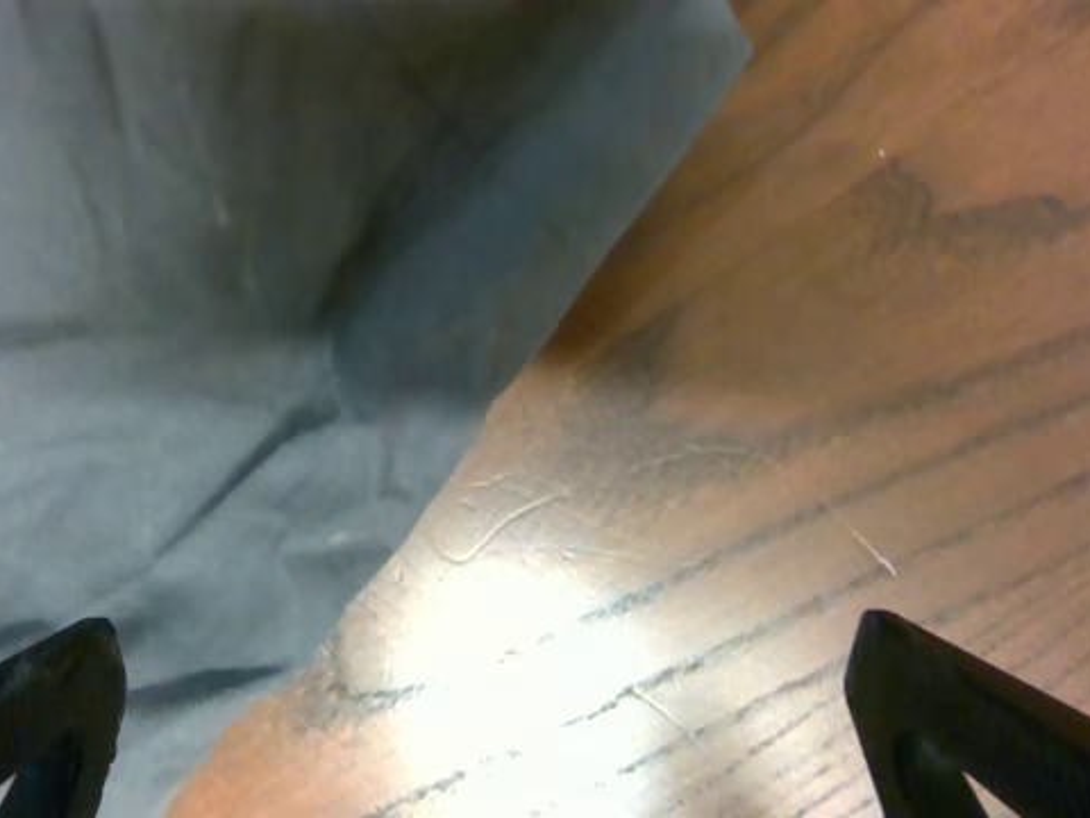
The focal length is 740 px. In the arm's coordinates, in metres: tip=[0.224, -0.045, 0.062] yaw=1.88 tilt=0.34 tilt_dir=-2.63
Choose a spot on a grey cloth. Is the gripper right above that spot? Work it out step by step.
Grey cloth: at (185, 239)
Spot straight below the gripper: (503, 526)
Gap right in the picture ~ -0.073 m
Gap up in the picture ~ 0.064 m
Picture right, in the arm's axes = (cos(yaw), sin(yaw)) = (cos(1.88), sin(1.88)) = (-0.304, 0.953)
Picture up, in the arm's axes = (-sin(yaw), cos(yaw)) = (-0.953, -0.304)
Move = gap right * picture right + gap up * picture up = -0.073 * (-0.304, 0.953) + 0.064 * (-0.953, -0.304) = (-0.039, -0.089) m
New position = tip + move = (0.224, -0.045) + (-0.039, -0.089) = (0.185, -0.134) m
Distance to move = sqrt((-0.039)**2 + (-0.089)**2) = 0.097 m
Lined up (within 0.02 m)? 0.097 >= 0.02, so no
